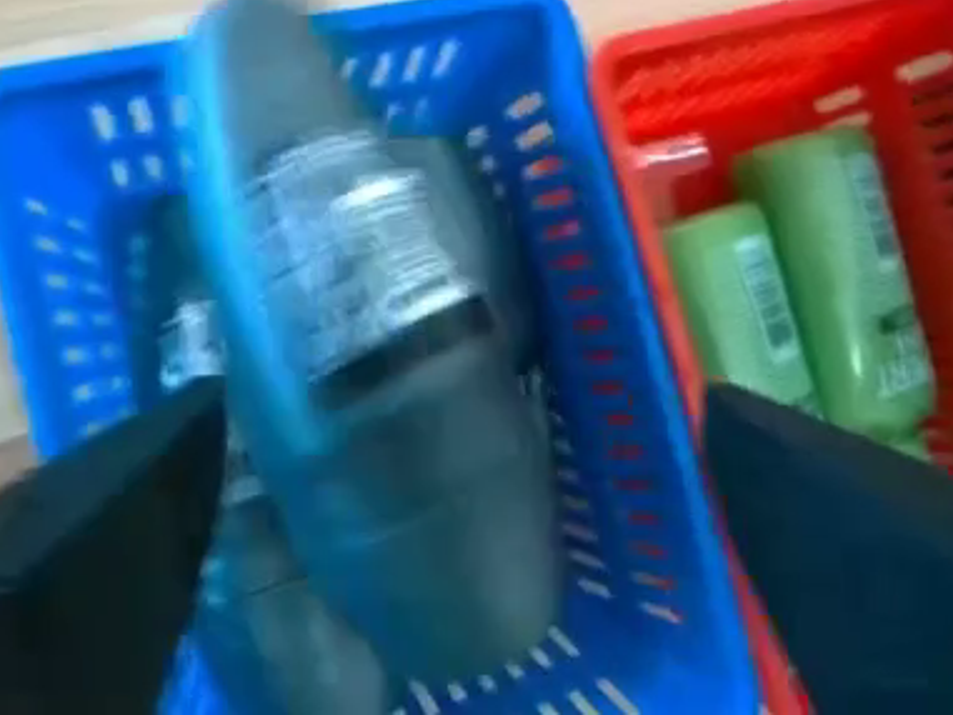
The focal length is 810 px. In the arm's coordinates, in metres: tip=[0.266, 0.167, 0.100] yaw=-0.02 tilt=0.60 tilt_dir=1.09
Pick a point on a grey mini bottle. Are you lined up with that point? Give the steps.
Grey mini bottle: pixel (351, 318)
Where the gripper would land if lowered vertically: (418, 414)
Offset right in the picture ≈ -0.011 m
Offset up in the picture ≈ 0.015 m
Picture right, in the arm's axes = (cos(yaw), sin(yaw)) = (cos(-0.02), sin(-0.02)) = (1.000, -0.020)
Picture up, in the arm's axes = (-sin(yaw), cos(yaw)) = (0.020, 1.000)
Move = offset right × picture right + offset up × picture up = -0.011 × (1.000, -0.020) + 0.015 × (0.020, 1.000) = (-0.011, 0.015) m
Target = tip + move = (0.266, 0.167) + (-0.011, 0.015) = (0.255, 0.182) m
Length of the move = √((-0.011)² + 0.015²) = 0.019 m
Lined up (within 0.02 m)? 0.019 < 0.02, so yes
